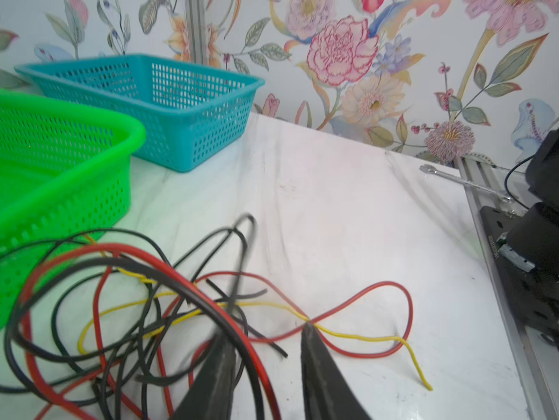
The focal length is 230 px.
Prompt: Is pixel (x=75, y=386) farther from the camera than pixel (x=267, y=49), or is it the other way around?
Response: pixel (x=267, y=49)

Prompt: What depth does the camera see pixel (x=368, y=46) at in cm? Just the number.
Response: 52.6

Prompt: How far from the camera would you say pixel (x=285, y=95) is in cm? Just the number.
Response: 65.3

Prompt: Tell me if pixel (x=157, y=27) is farther away than pixel (x=158, y=392).
Response: yes

Prompt: Please tell me the depth of pixel (x=314, y=215) as seen from the camera. Use cm. Just the number.
Response: 33.1

